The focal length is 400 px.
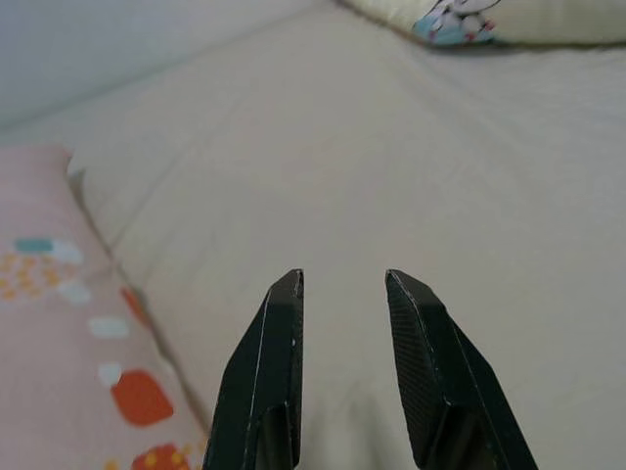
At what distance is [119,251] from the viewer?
402 mm

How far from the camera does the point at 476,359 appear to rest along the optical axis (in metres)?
0.075

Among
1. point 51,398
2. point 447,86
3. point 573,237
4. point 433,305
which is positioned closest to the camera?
point 433,305

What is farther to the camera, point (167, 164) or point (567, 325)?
point (167, 164)

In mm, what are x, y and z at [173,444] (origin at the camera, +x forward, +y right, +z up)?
(183, -63, -97)

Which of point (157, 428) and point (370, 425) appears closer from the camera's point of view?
point (157, 428)

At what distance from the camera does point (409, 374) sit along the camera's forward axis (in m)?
0.087

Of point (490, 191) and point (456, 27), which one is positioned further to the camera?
point (456, 27)

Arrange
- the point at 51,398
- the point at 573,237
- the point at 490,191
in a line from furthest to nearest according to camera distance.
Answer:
the point at 490,191, the point at 573,237, the point at 51,398

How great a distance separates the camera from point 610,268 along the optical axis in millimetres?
270

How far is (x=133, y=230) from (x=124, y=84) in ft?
1.791

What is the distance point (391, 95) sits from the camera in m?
0.514

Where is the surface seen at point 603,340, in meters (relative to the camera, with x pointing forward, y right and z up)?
(0.237, 0.174, -0.064)

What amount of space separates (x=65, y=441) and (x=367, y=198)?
11.29 inches

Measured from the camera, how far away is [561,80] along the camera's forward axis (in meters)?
0.448

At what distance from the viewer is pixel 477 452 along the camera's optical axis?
66mm

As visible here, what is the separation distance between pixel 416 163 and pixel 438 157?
2.3cm

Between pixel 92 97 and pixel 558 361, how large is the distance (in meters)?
0.910

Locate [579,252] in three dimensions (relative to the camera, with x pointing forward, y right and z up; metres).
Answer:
(0.283, 0.191, -0.014)

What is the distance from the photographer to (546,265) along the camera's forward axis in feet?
0.921

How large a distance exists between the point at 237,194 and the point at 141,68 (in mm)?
573

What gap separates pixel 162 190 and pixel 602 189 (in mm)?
434

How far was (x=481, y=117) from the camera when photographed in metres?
0.433
